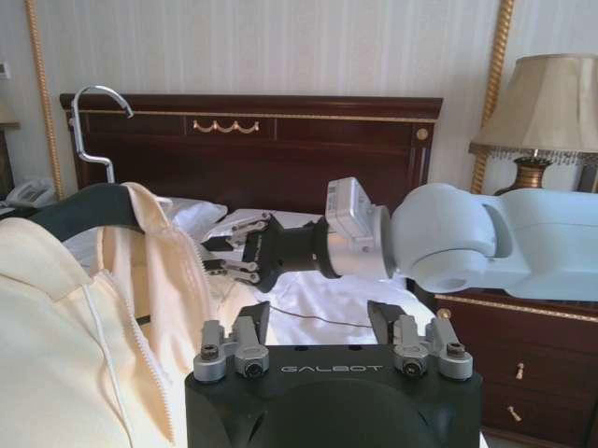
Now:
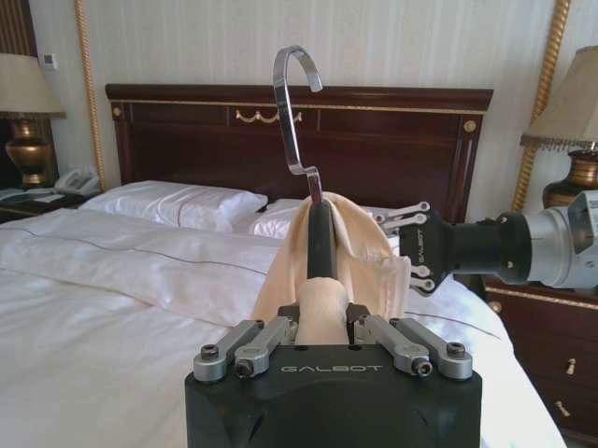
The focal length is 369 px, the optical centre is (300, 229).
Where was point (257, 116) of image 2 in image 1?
[214, 125]
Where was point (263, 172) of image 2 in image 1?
[223, 181]
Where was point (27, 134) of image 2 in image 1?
out of view
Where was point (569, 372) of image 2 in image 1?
[518, 377]
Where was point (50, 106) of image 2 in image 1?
[4, 116]
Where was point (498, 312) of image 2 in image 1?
[448, 319]
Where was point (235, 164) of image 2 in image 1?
[194, 174]
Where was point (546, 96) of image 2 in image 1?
[493, 105]
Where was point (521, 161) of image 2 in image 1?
[474, 168]
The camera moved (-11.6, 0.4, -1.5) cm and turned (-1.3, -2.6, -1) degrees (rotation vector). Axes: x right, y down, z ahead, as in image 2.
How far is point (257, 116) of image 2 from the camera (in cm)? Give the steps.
Same point in image 1: (214, 125)
Lens distortion: small
With the camera's turn undone = (214, 125) rotated by (1.3, 2.6, 1) degrees = (233, 116)
Shift in x = 233 - 257 = -24 px
Pixels from centre = 233 - 300 = -67 px
Depth = (focal length · move right - pixels from centre · move ahead) / shift = (369 · (-11.6) - (-67) · (-1.5)) / (-24) = (-4280.4 - 100.5) / (-24) = -4380.9 / (-24) = 182.5 cm
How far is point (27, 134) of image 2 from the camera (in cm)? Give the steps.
Same point in image 1: out of view, so can't triangulate
Depth ≈ 211.2 cm
